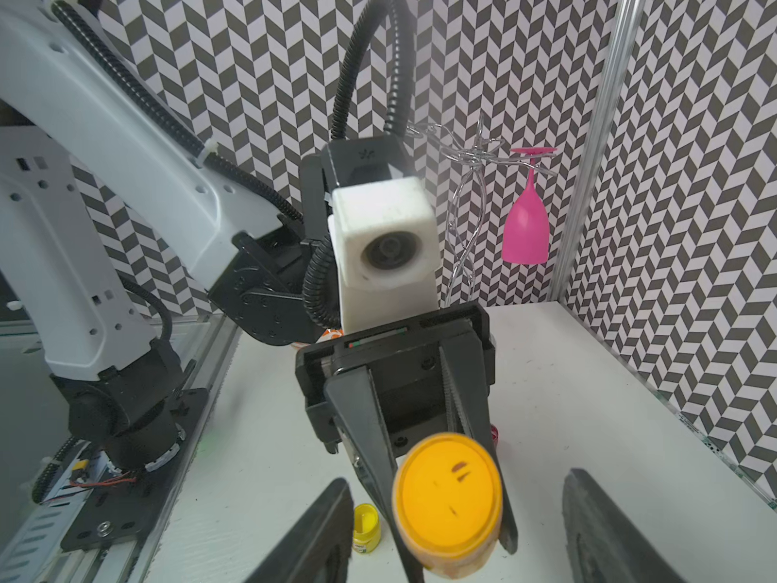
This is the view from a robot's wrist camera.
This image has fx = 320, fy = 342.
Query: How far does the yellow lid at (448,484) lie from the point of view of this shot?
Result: The range from the camera to the yellow lid at (448,484) is 0.10 metres.
